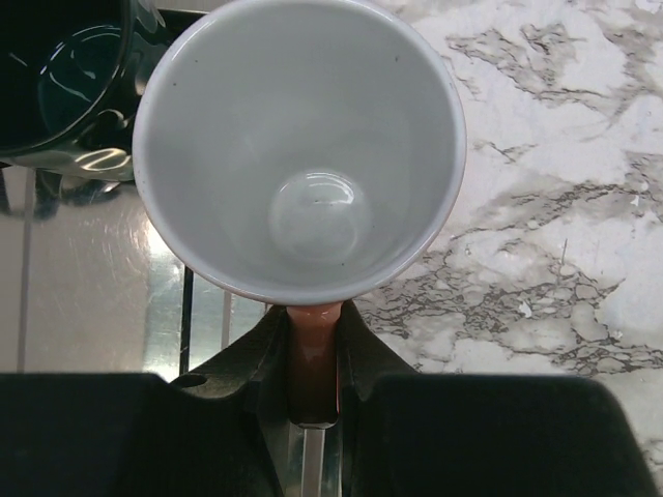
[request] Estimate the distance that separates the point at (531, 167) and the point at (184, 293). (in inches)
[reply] around 7.9 in
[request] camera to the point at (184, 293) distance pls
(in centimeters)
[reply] around 21.6 cm
